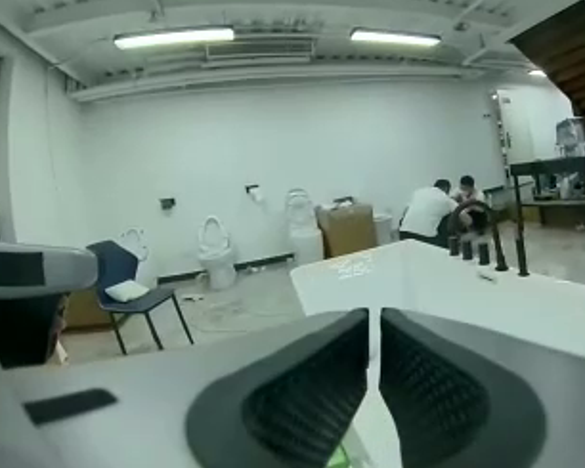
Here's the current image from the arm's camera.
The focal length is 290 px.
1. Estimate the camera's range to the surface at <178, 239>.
164.7 in.
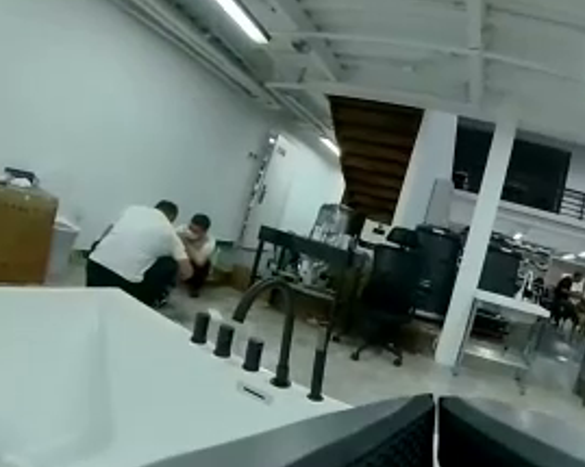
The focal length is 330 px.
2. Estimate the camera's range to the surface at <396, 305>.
126.5 in.
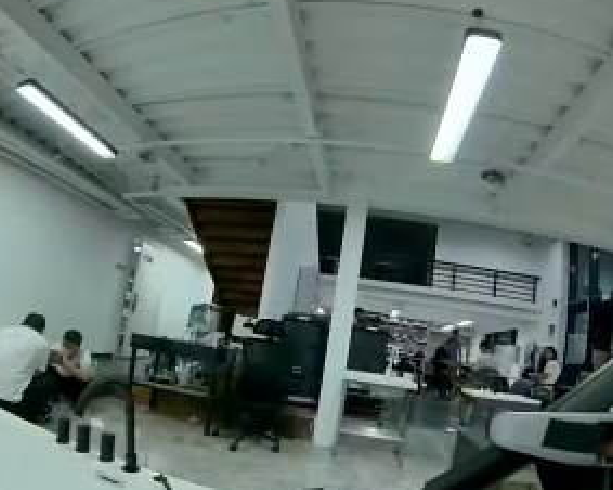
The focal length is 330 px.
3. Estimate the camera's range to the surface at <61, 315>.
156.1 in.
